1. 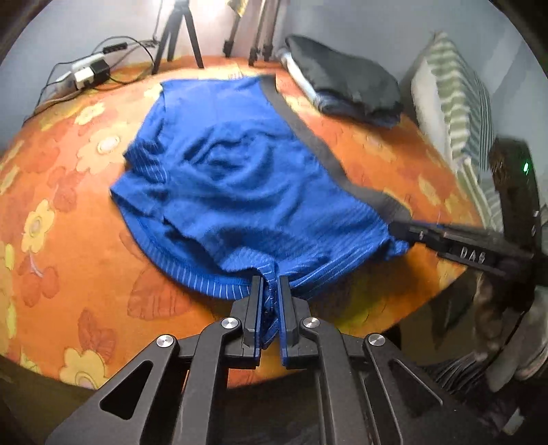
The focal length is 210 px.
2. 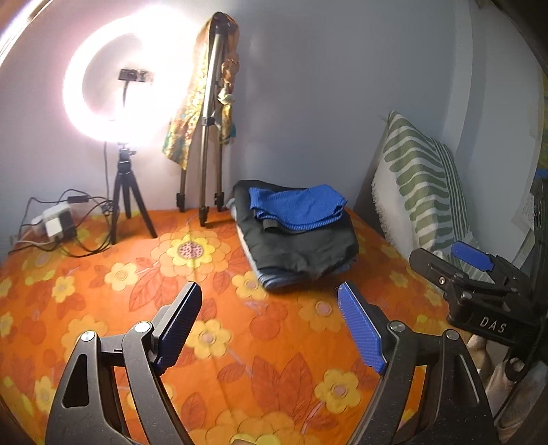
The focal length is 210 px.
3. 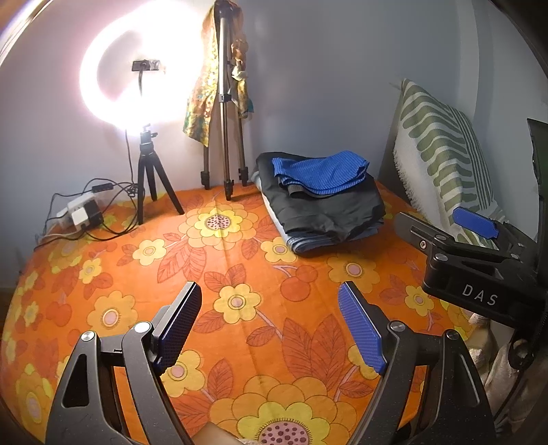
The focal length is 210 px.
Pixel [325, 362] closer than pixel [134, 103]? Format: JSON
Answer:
{"answer": true}
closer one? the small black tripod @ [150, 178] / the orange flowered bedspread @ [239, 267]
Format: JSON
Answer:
{"answer": "orange flowered bedspread"}
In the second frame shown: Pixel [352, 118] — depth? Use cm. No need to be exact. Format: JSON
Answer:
{"answer_cm": 58}
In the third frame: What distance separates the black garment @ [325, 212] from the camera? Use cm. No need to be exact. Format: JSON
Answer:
{"answer_cm": 39}
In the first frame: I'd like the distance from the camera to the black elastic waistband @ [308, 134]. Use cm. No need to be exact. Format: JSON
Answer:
{"answer_cm": 27}
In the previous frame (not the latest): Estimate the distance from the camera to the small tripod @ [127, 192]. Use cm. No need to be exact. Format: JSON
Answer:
{"answer_cm": 40}
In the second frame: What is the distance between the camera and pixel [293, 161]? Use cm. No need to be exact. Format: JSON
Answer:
{"answer_cm": 60}
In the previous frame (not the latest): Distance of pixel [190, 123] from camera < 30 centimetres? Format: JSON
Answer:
{"answer": false}
